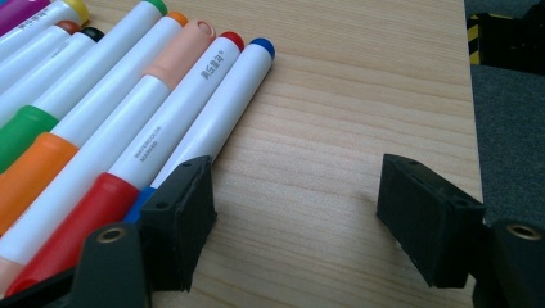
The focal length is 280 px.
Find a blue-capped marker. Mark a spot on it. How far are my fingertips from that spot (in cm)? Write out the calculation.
Where the fingertips would meet: at (293, 175), depth ≈ 11.2 cm
Blue-capped marker: at (207, 135), depth ≈ 10.7 cm
Forward = object depth - fingertip depth = 10.7 - 11.2 = -0.5 cm
Right of the fingertips ≈ -3.4 cm
Down from the fingertips ≈ -1.6 cm
Distance = sqrt(forward^2 + right^2 + down^2) = sqrt((-0.5)^2 + (-3.4)^2 + (-1.6)^2) = 3.8 cm
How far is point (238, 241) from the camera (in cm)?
10.0
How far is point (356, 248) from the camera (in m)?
0.099
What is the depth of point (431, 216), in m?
0.067
